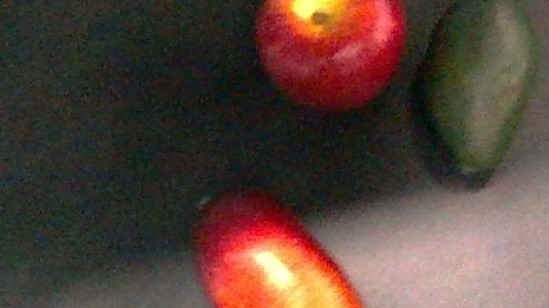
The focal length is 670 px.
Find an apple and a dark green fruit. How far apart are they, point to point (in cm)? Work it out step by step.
Apple: at (332, 35), depth ~ 34.5 cm
Dark green fruit: at (479, 77), depth ~ 33.7 cm
Offset in the image plane ~ 7.7 cm
Depth offset = 34.5 - 33.7 = 0.8 cm
Straight-line distance = sqrt(offset in the image plane**2 + depth offset**2) = sqrt(7.7**2 + 0.8**2) = 7.7 cm
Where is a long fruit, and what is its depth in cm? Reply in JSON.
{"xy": [283, 295], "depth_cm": 33.3}
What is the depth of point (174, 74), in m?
0.434
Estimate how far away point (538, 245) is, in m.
0.347
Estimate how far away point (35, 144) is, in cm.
44.7
